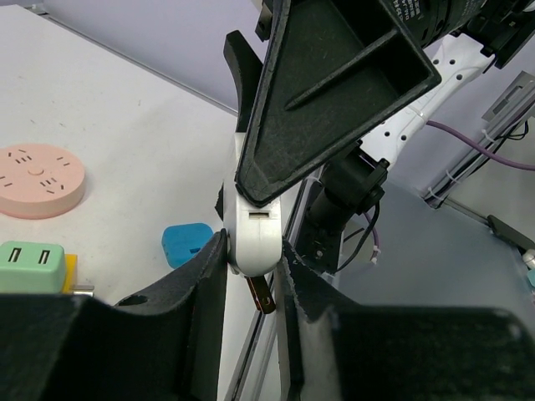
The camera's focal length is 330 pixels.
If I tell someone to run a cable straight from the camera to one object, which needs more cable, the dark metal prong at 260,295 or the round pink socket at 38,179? the round pink socket
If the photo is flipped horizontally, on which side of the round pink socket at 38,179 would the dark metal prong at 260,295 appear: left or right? left
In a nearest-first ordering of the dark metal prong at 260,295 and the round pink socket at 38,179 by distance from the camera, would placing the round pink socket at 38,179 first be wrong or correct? wrong
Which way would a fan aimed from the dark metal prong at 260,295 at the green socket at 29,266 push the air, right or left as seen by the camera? left
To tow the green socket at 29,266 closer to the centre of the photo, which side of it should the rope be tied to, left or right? right
